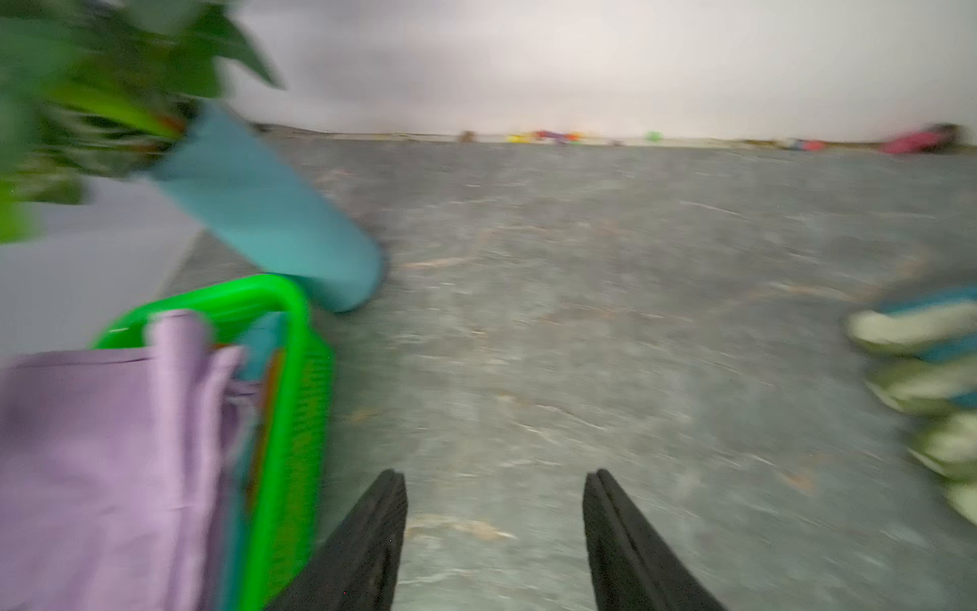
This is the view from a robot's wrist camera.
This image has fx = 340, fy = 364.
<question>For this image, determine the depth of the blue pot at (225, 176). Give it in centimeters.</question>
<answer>It's about 26.1 centimeters away.</answer>
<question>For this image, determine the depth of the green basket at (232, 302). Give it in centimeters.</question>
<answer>It's about 34.3 centimeters away.</answer>
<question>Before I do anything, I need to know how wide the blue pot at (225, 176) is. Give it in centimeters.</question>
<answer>It measures about 8.4 centimeters.</answer>
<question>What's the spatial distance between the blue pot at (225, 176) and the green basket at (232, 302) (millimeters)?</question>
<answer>~134 millimeters</answer>
